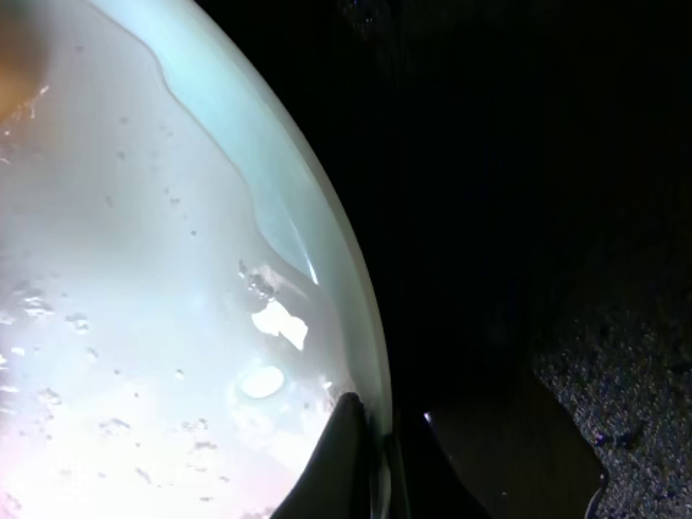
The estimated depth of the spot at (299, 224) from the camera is 9.7 centimetres.
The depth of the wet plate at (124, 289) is 11.0 centimetres.
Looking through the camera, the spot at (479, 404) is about 9.7 centimetres away.
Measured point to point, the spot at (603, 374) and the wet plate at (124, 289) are 10.5 centimetres apart.
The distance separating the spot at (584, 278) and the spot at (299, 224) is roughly 5.7 centimetres.
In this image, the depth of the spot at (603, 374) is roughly 9.1 centimetres.
